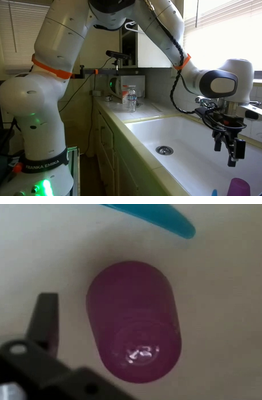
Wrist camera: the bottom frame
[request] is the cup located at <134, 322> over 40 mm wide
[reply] Yes
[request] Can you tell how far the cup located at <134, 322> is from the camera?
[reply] 291 mm
